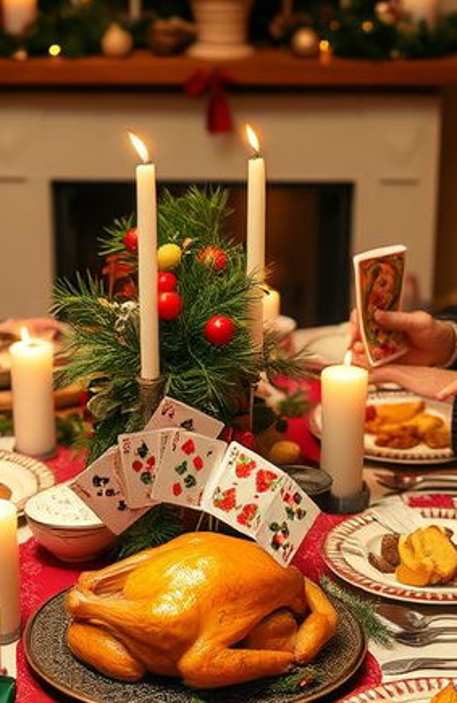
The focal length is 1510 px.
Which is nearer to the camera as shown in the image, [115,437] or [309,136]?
[115,437]

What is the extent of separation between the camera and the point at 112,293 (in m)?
2.14

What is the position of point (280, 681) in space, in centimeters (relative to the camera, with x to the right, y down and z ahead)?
(6, 37, 168)

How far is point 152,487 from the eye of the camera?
74.0 inches

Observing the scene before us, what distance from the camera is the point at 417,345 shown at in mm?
2808

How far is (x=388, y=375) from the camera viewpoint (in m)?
2.50

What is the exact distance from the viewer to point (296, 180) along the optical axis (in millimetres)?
4764

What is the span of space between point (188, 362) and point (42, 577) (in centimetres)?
35

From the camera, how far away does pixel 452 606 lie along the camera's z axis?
193 centimetres

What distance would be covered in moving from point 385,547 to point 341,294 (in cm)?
302

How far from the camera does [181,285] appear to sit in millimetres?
2006

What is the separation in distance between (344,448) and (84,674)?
700 millimetres

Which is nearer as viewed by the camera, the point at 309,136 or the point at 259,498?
the point at 259,498

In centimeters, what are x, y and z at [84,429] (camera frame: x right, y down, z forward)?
(-23, 12, 237)

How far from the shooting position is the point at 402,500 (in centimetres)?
226

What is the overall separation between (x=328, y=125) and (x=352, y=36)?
0.30 m

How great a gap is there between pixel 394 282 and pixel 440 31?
2315 millimetres

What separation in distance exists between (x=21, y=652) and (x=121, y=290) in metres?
0.56

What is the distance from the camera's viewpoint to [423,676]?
170 cm

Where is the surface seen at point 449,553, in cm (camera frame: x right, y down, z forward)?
(29, 27, 200)

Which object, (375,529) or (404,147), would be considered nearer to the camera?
(375,529)

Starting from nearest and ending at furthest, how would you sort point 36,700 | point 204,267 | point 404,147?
point 36,700
point 204,267
point 404,147

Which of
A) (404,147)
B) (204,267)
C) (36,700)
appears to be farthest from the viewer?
(404,147)
